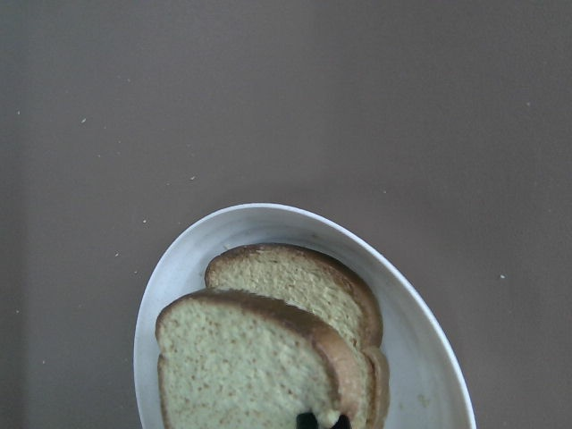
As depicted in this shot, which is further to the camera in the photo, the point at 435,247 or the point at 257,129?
the point at 257,129

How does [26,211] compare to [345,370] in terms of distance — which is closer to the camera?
[345,370]

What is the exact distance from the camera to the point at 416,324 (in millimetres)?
180

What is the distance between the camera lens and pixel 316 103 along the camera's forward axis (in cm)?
22.0

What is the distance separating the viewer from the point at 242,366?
0.172 meters

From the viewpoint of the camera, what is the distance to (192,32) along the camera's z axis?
26.9 cm

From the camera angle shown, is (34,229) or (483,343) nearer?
(483,343)

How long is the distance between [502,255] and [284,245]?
0.329ft

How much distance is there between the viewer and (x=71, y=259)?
351 millimetres

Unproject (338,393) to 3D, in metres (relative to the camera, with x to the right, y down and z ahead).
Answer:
(0.018, 0.065, 0.149)

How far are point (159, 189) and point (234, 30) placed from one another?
0.384ft

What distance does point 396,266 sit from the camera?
0.199 m

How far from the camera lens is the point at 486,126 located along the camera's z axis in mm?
176

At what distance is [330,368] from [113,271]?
22.6 centimetres

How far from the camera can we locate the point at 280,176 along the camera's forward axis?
0.234m

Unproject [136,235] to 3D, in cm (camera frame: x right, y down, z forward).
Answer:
(-11.1, 1.6, 30.3)

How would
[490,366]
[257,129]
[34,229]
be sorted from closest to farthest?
[490,366]
[257,129]
[34,229]

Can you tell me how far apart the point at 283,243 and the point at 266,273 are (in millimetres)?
19

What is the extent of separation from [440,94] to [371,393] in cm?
13.8

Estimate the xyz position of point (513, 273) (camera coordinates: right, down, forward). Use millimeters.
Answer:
(94, 25, 172)

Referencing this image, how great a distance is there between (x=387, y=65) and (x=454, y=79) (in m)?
0.033

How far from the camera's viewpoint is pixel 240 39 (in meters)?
0.247

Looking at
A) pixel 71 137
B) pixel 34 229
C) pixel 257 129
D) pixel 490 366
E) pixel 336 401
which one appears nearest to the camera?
pixel 336 401
